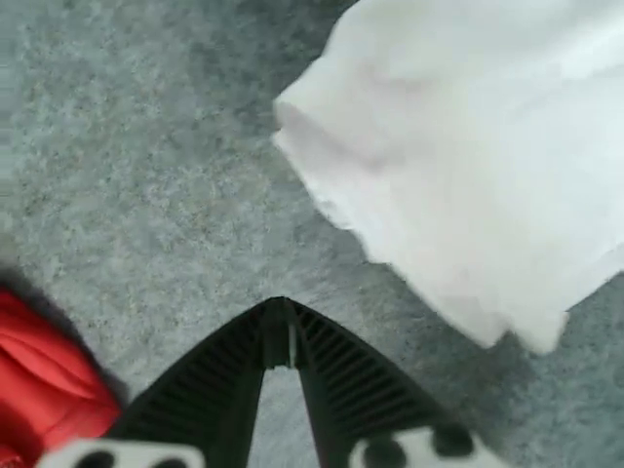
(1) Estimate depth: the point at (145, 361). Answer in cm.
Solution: ~22.3 cm
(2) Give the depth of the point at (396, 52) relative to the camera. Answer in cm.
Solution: ~17.0 cm
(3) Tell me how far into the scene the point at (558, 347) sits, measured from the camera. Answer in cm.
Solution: ~22.1 cm
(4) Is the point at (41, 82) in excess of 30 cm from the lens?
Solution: no
